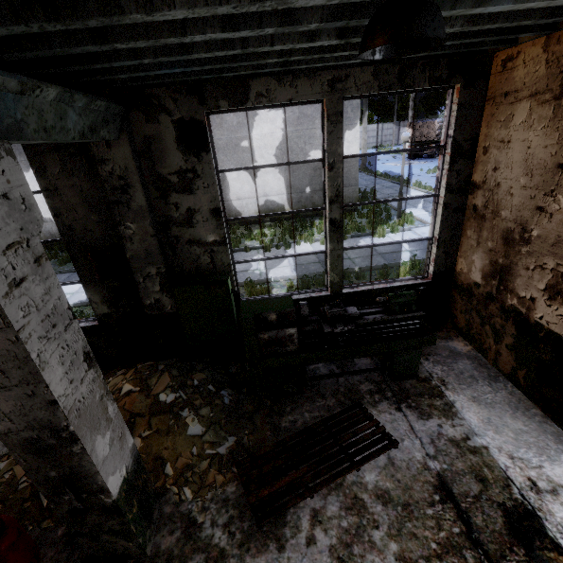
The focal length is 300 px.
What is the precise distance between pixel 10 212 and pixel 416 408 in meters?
5.08

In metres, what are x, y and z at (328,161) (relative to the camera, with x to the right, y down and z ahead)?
(0.73, -1.86, 4.73)

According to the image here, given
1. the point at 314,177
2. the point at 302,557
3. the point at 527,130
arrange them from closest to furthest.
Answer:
the point at 302,557 → the point at 527,130 → the point at 314,177

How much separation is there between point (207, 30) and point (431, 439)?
5.01 m

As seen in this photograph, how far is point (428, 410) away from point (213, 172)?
4.76m

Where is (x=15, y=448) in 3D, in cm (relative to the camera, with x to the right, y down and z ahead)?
(-203, 127, 225)

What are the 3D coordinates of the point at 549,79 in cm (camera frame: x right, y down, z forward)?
(313, -237, 365)

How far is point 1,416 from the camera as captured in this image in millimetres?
2111

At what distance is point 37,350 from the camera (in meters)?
1.99

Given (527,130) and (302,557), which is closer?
(302,557)

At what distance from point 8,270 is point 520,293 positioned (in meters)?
5.70

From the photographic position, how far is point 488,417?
167 inches

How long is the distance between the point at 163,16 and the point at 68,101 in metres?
1.51

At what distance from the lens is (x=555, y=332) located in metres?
3.92

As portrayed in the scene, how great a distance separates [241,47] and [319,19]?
79cm

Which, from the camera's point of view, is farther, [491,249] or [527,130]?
[491,249]

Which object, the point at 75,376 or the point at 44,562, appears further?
the point at 44,562

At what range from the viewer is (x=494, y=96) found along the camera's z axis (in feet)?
14.6

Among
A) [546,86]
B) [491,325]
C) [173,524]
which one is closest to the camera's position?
[173,524]

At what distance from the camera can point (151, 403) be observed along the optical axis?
4.24 m

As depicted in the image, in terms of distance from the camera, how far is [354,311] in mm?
4492

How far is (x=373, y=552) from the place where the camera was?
299cm

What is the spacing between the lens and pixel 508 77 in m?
4.19
